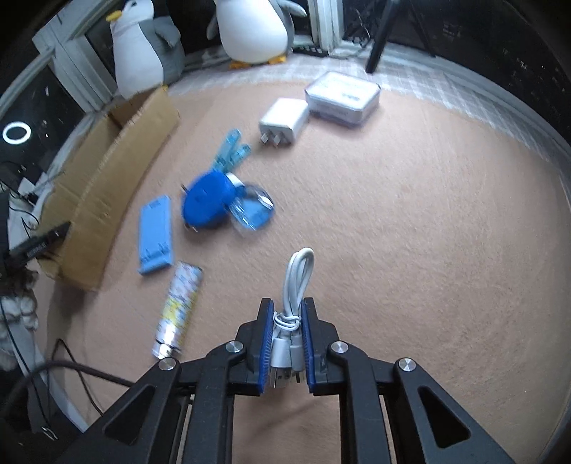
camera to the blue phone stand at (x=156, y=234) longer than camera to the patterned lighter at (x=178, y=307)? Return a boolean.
True

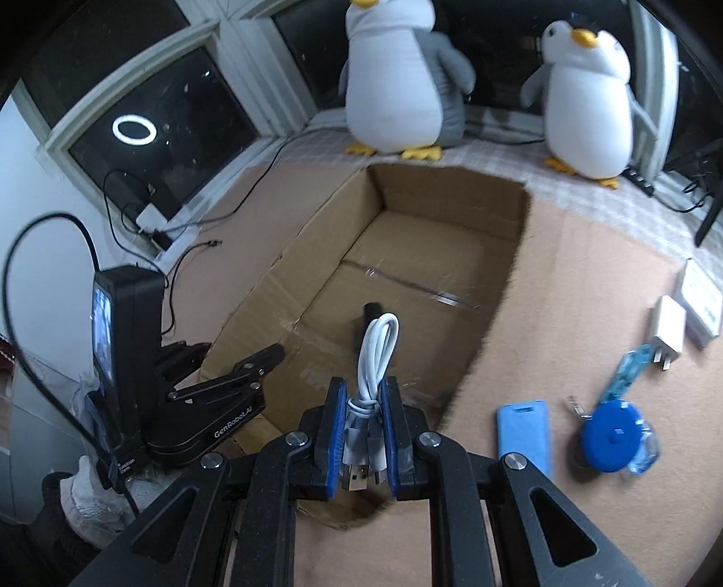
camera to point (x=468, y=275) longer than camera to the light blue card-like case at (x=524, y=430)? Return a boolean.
True

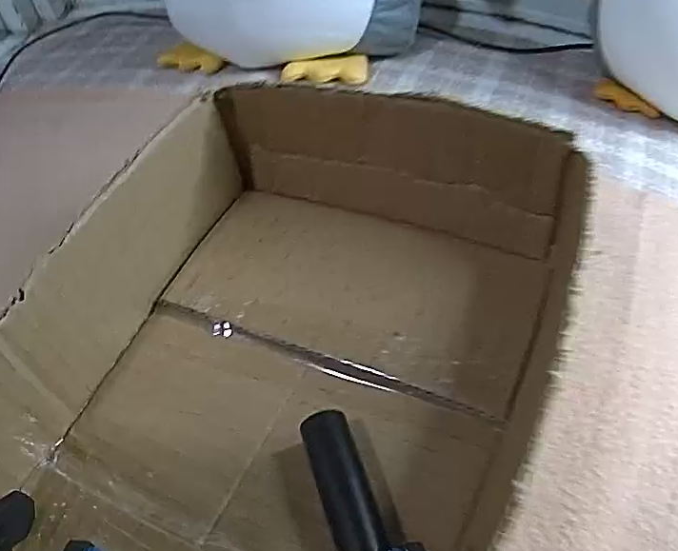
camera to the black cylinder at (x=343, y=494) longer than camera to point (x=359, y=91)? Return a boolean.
False

